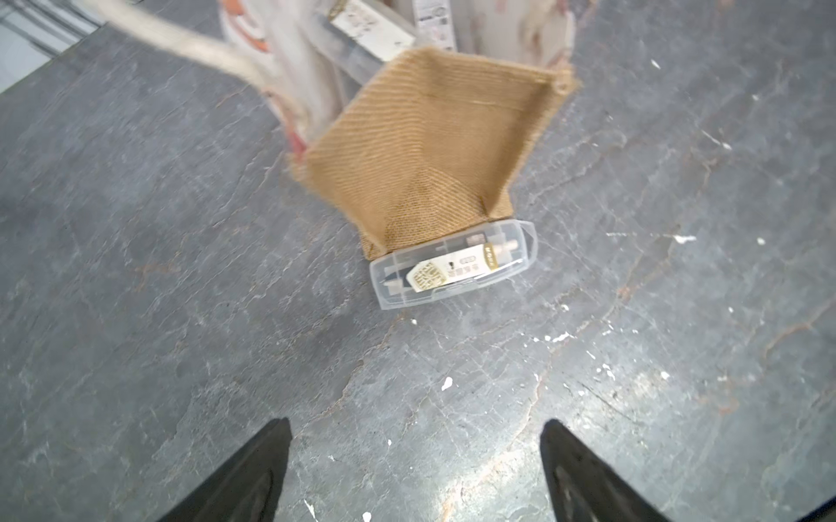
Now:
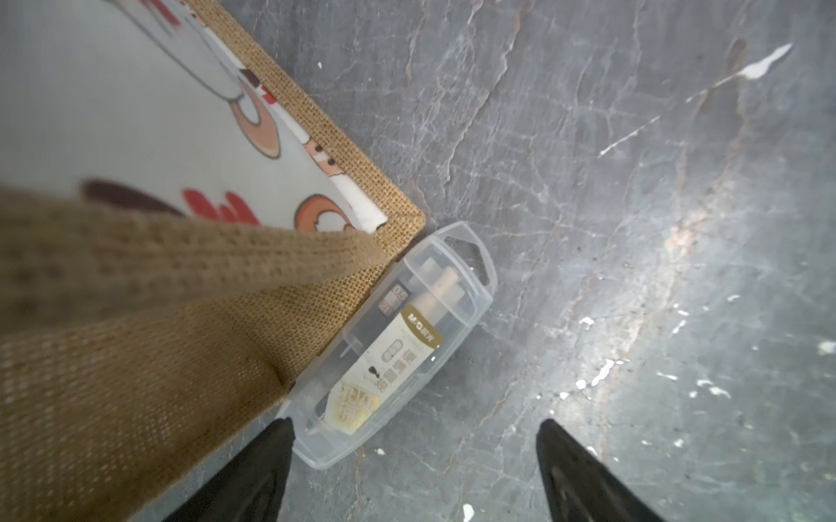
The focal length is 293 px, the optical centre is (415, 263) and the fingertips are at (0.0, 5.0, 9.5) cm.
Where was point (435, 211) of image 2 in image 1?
[518, 213]
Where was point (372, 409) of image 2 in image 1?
[439, 284]
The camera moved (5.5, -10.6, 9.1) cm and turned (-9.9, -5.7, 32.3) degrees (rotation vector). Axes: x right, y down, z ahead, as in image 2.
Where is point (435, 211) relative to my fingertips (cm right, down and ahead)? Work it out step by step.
Match in image 1: (518, 213)
Lens distortion: small
Without the rotation = (518, 213) rotated by (9.9, 5.7, -32.3) degrees = (496, 97)
Parallax in y = 97 − 211 = -114 px
Pixels from centre = 97 − 263 = -166 px
Depth = (focal length × move down − pixels from centre × move ahead) ÷ parallax = (293 × (-10.6) − (-166) × 9.1) ÷ (-114) = (-3105.8 − (-1510.6)) ÷ (-114) = -1595.2 ÷ (-114) = 14.0 cm
Right of the camera ≈ 0.9 cm
Down from the camera ≈ -2.3 cm
From the fingertips = (right, down, depth) − fingertips = (0.9, -2.3, 14.0) − (0.0, 5.0, 9.5) = (0.9, -7.3, 4.5) cm
If I closed now, would that point be between the fingertips? no
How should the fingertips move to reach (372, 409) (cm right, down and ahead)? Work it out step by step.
Match in image 1: (439, 284)
Lens distortion: small
Without the rotation = (439, 284) rotated by (9.9, 5.7, -32.3) degrees = (461, 211)
Parallax in y = 211 − 409 = -198 px
Pixels from centre = 211 − 263 = -52 px
Depth = (focal length × move down − pixels from centre × move ahead) ÷ parallax = (293 × (-10.6) − (-52) × 9.1) ÷ (-198) = (-3105.8 − (-473.2)) ÷ (-198) = -2632.6 ÷ (-198) = 13.3 cm
Right of the camera ≈ -1.9 cm
Down from the camera ≈ 6.2 cm
From the fingertips = (right, down, depth) − fingertips = (-1.9, 6.2, 13.3) − (0.0, 5.0, 9.5) = (-1.9, 1.2, 3.8) cm
If I closed now, would that point be between the fingertips? no
